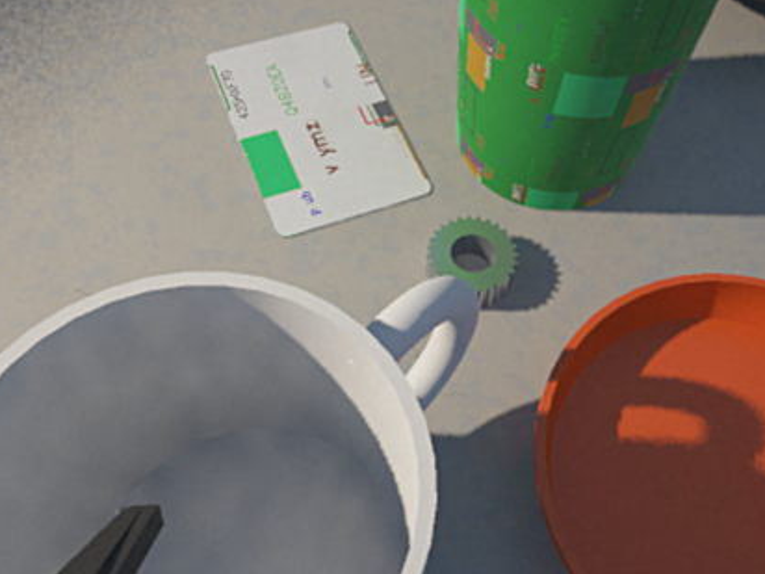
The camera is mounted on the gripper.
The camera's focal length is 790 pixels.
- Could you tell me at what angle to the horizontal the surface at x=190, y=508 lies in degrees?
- 0 degrees
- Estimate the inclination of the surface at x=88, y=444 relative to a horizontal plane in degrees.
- 90 degrees
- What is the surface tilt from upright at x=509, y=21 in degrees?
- 2 degrees
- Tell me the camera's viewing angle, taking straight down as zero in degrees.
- 31 degrees
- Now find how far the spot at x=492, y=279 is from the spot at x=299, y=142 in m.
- 0.09 meters
